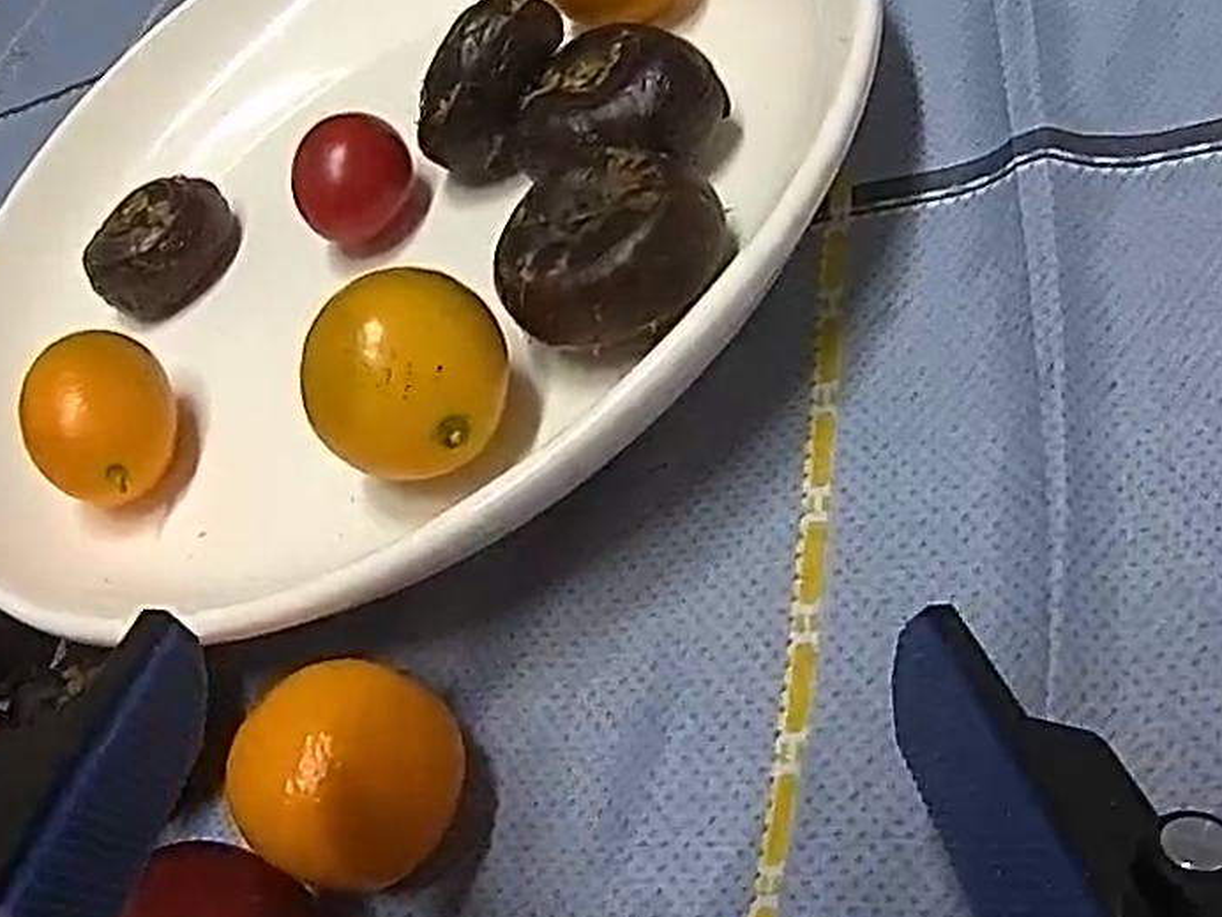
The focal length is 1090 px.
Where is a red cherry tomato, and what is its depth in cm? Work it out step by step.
Pixel: (354, 166)
Endpoints: (353, 113), (353, 246)
Size in the image = 246 - 113 = 133 px
Actual size ≈ 3.0 cm
Depth = focal length × actual size / size in the image = 1090 × 3.0 / 133 = 24.6 cm
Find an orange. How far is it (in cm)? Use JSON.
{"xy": [345, 773], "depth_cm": 14.7}
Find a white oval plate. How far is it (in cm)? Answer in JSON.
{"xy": [334, 15], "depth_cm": 33.0}
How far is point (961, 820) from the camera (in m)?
0.095
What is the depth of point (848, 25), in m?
0.184
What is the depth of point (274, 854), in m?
0.146
